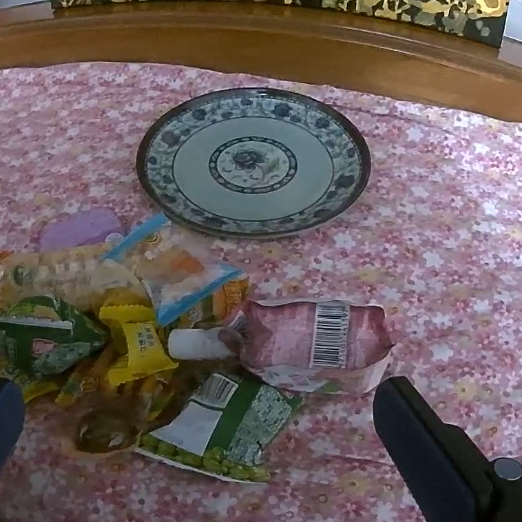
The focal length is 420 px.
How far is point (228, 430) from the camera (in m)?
0.161
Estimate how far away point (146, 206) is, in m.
0.297
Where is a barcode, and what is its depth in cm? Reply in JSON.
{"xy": [331, 316], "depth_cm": 15.5}
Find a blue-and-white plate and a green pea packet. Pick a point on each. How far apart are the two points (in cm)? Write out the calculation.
Blue-and-white plate: at (262, 163), depth ≈ 32.1 cm
Green pea packet: at (232, 419), depth ≈ 16.3 cm
Difference across the image ≈ 14.3 cm
Depth difference = 32.1 - 16.3 = 15.8 cm
Total distance = sqrt(difference across the image^2 + depth difference^2) = sqrt(14.3^2 + 15.8^2) = 21.3 cm
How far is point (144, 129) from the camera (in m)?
0.369
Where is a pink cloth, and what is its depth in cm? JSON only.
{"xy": [500, 241], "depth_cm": 24.9}
